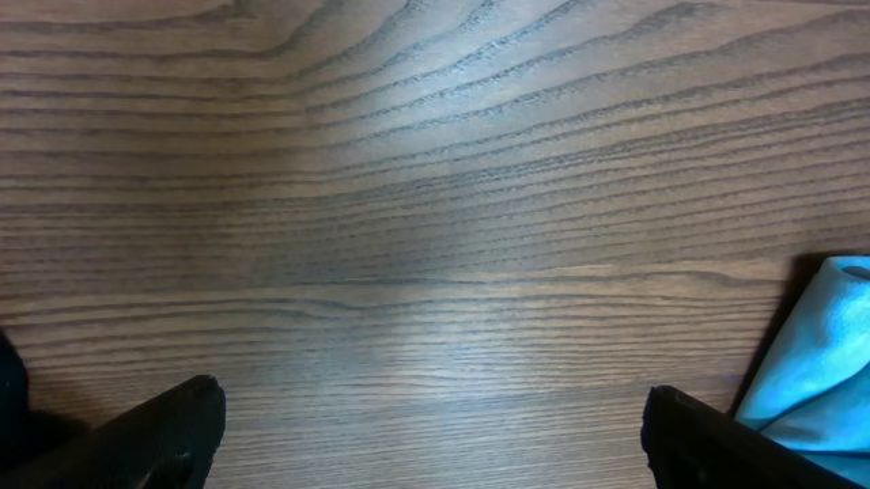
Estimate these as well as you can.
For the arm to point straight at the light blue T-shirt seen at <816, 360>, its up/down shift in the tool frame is 8.9 centimeters down.
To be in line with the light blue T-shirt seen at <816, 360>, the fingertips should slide 20.7 centimeters to the right.
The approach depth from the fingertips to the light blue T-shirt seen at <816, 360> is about 11.6 centimeters.
